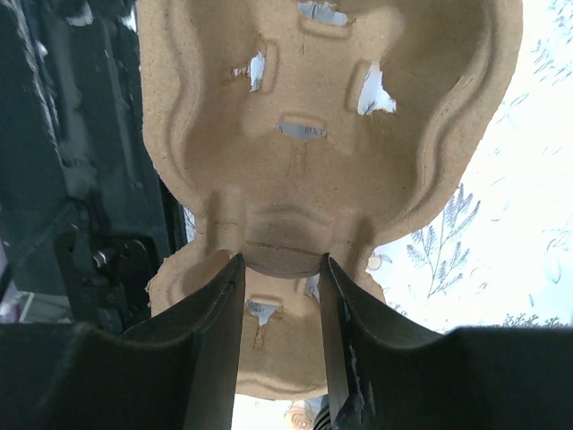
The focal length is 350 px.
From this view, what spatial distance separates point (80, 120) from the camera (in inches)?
8.09

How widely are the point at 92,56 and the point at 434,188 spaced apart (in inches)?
7.49

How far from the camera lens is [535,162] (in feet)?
0.569

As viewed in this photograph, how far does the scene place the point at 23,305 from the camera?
264 mm

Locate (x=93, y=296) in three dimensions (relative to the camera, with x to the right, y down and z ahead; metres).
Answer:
(-0.137, 0.055, 0.248)

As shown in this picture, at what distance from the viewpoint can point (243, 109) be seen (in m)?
0.142

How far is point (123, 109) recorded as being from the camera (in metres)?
0.199

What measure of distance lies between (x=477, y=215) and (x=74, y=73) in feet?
0.774

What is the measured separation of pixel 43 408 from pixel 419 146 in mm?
113

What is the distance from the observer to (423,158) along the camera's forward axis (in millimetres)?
114

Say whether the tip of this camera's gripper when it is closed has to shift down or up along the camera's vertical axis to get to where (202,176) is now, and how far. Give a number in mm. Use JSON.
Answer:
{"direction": "up", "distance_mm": 34}

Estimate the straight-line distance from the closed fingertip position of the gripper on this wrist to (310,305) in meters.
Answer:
0.064

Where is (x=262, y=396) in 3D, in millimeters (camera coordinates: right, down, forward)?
(-13, 96, 189)

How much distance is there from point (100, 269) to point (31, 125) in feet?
0.324

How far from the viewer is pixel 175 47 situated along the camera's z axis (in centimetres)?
9.7

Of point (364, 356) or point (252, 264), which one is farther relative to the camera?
point (252, 264)

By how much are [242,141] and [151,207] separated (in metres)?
0.102

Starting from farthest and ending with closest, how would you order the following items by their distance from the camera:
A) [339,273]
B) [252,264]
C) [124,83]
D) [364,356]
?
[124,83] > [252,264] > [339,273] > [364,356]

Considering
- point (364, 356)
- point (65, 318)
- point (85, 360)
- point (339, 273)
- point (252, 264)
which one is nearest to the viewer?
point (85, 360)

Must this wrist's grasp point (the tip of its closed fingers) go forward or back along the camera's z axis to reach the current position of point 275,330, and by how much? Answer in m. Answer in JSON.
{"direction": "forward", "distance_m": 0.058}

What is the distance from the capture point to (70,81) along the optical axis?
198mm

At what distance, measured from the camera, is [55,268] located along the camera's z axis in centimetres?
24.5

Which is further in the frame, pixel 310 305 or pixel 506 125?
pixel 310 305

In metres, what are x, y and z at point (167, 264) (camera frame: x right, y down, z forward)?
(-0.048, 0.018, 0.141)

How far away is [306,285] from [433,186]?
103mm

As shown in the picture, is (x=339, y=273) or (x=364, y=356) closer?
(x=364, y=356)

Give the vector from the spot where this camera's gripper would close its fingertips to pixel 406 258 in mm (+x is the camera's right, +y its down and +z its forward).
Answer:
(70, 4, 53)
